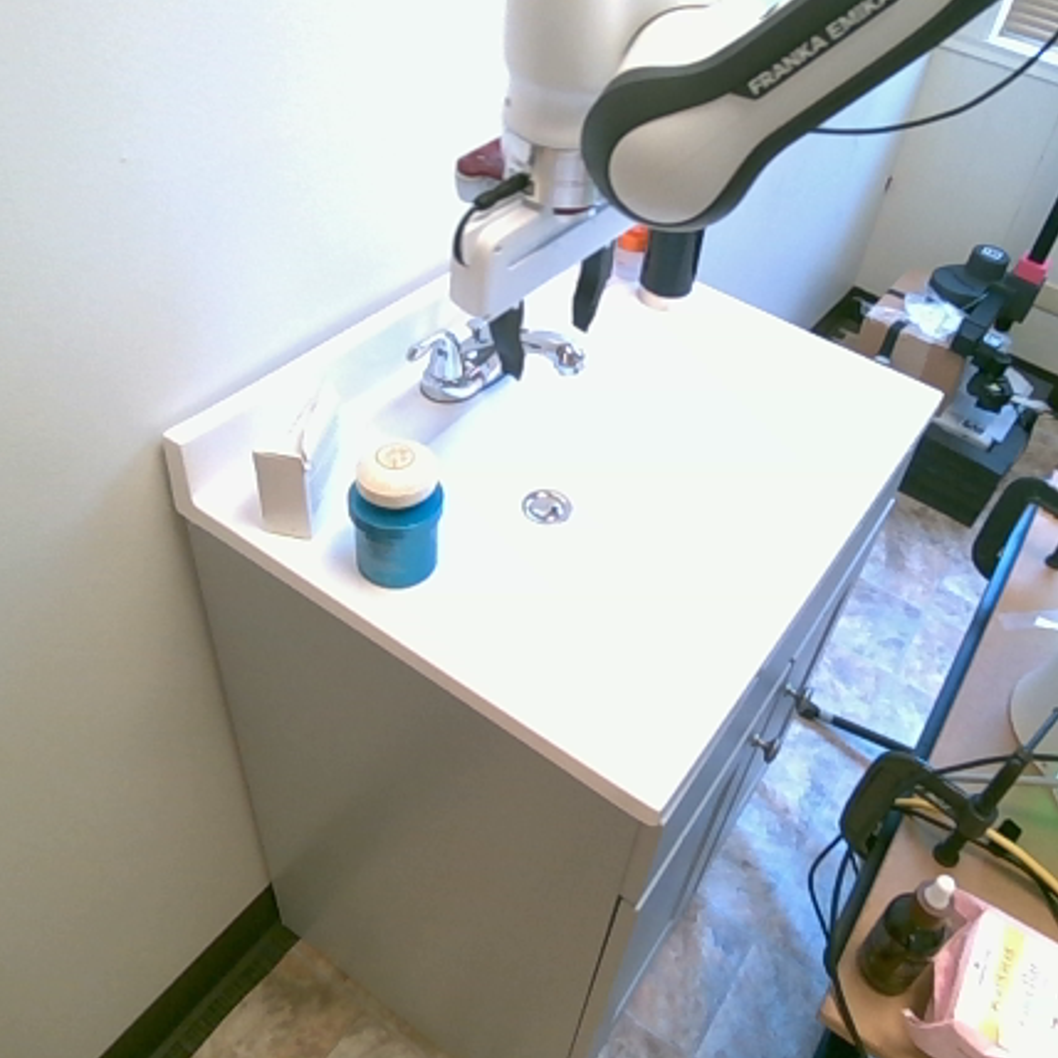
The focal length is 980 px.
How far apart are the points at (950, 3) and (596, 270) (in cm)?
38.8
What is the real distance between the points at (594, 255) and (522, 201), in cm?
12.3
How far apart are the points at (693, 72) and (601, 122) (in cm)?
5.9
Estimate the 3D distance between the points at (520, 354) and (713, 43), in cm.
30.9
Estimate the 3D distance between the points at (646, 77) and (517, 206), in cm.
17.3
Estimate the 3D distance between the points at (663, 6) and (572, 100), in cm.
7.9
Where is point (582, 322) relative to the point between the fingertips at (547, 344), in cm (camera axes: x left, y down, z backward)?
-3.0, -2.2, -1.5
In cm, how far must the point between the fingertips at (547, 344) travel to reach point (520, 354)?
5.5
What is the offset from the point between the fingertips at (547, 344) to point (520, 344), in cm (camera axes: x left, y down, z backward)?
1.8, 0.8, 5.8
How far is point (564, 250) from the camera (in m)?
0.748
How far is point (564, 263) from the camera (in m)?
0.758
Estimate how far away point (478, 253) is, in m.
0.676
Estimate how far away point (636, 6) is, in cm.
59.2
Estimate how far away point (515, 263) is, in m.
0.706
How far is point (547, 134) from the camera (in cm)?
64.6
